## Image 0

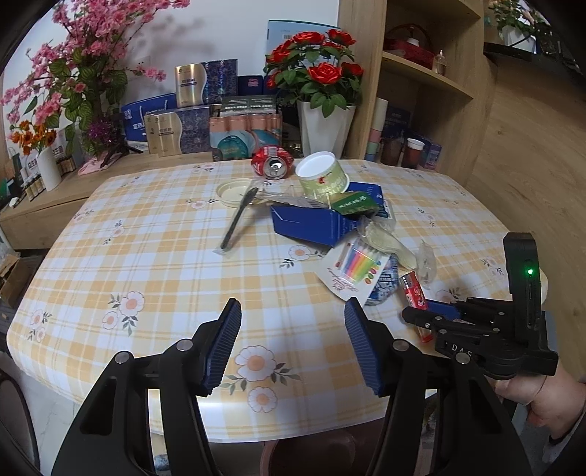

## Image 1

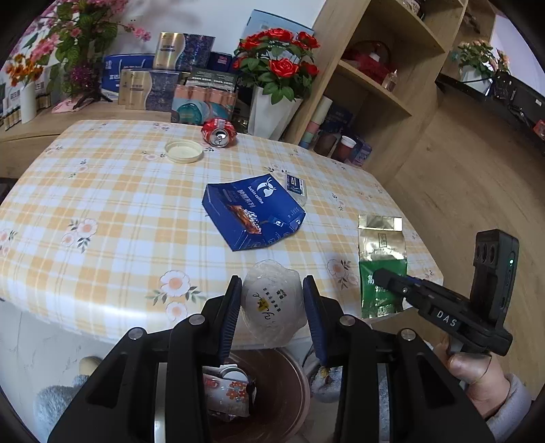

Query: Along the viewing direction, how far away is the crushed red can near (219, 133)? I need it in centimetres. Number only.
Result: 48.3
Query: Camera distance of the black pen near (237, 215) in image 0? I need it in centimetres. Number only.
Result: 31.7
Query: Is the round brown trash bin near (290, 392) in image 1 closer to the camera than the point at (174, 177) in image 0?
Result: Yes.
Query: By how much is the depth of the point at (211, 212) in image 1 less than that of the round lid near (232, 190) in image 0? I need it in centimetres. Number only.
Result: 10.7
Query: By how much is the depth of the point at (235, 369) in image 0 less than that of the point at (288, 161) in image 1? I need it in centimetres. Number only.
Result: 40.1
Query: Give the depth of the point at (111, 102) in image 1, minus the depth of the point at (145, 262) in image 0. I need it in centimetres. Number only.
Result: 32.0
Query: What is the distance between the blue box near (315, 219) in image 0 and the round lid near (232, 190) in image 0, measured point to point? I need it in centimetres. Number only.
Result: 22.9
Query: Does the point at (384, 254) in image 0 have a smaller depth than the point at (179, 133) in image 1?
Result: Yes.
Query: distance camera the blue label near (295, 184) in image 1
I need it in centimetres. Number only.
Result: 45.5
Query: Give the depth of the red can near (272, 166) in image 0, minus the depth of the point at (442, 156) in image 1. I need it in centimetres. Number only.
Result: -15.0
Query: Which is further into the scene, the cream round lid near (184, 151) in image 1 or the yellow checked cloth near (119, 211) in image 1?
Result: cream round lid
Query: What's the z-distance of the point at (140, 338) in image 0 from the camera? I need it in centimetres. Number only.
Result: 19.3
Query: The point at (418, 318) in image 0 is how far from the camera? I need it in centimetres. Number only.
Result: 19.7
